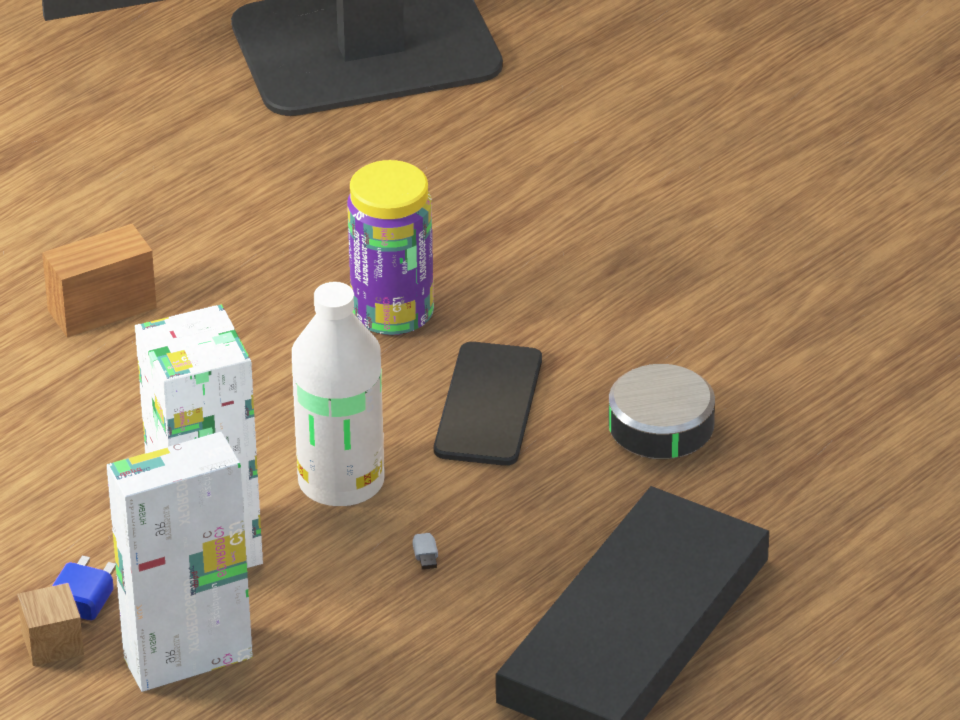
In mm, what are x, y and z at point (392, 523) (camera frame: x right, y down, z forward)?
(-69, 128, 3227)

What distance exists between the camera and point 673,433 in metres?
3.260

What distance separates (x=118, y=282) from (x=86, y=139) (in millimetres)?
256

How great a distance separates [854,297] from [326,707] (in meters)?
0.642

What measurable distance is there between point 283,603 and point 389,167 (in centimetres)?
40.1

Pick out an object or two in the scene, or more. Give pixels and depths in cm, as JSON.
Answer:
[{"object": "USB stick", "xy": [425, 550], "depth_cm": 319.2}, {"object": "bottle", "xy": [338, 403], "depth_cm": 317.4}]

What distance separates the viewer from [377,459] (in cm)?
323.5

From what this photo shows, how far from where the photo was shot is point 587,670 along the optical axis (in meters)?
3.054

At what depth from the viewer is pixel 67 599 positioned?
10.192 feet

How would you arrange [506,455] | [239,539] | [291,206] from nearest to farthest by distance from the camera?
[239,539] → [506,455] → [291,206]

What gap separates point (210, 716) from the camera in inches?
120.71

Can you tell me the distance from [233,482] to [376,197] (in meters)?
0.406

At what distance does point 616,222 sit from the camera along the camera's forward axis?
11.534 feet

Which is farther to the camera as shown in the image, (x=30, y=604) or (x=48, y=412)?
(x=48, y=412)

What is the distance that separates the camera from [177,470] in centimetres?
297.9

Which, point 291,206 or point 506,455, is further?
point 291,206

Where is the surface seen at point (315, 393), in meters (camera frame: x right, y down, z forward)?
(-0.127, 0.026, 3.172)

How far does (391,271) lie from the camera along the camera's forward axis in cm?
335.2
